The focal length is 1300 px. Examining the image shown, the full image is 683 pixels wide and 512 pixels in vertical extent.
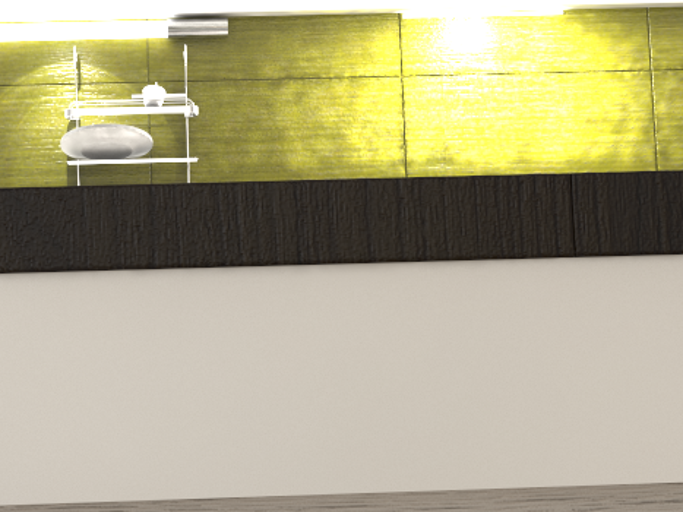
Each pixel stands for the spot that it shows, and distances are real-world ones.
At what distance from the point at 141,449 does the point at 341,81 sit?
6.34ft

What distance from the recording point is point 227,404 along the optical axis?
0.81 m

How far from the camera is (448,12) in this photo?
107 inches

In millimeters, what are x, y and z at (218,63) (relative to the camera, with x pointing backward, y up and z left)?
(-2635, 394, 251)

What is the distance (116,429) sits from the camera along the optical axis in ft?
2.62

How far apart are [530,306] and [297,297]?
147 mm

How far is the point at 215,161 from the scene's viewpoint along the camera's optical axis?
2629 millimetres

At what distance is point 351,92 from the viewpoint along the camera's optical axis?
267cm

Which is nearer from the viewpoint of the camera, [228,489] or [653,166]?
[228,489]

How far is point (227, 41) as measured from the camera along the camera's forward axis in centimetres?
264

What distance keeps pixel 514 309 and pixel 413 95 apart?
6.19 feet

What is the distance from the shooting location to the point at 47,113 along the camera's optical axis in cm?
258

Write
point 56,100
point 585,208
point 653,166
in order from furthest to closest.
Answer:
1. point 653,166
2. point 56,100
3. point 585,208

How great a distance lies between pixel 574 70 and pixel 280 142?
63cm

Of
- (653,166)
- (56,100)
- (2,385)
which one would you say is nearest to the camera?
(2,385)

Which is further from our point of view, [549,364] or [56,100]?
[56,100]

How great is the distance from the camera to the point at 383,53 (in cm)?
269

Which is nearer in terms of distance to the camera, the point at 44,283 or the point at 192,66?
the point at 44,283

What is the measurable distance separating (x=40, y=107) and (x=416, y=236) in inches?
74.6

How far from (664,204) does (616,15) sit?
2.00 m

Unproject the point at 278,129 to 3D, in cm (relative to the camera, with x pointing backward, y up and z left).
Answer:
(-265, 26, 13)

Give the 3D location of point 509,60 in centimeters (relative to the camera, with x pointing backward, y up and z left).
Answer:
(-272, 41, -35)

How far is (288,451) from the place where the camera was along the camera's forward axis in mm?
815
